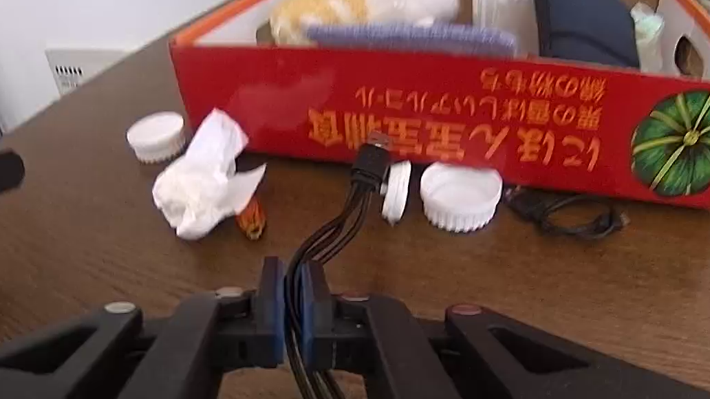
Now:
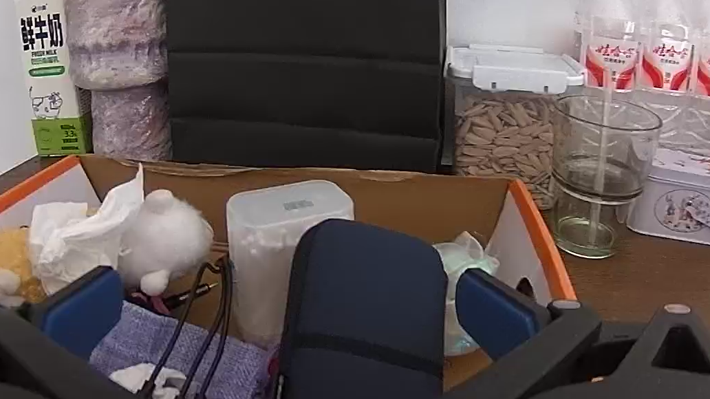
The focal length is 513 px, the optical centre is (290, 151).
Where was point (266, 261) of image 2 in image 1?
[509, 7]
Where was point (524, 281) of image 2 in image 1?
[683, 39]
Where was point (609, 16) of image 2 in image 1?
out of view
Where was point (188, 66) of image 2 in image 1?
out of view
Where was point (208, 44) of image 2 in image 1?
out of view
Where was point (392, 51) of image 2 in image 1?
out of view
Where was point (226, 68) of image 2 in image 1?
out of view
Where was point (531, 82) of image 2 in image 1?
out of view
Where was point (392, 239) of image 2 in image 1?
out of view
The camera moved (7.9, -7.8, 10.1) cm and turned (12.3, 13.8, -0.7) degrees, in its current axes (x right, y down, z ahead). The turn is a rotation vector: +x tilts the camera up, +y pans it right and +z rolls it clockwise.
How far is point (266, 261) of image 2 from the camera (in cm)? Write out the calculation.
Match in image 1: (509, 7)
Lens distortion: too large to triangulate
Estimated depth ≈ 24.5 cm
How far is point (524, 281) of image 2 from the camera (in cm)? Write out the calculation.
Match in image 1: (683, 39)
Lens distortion: too large to triangulate
Estimated depth ≈ 24.0 cm
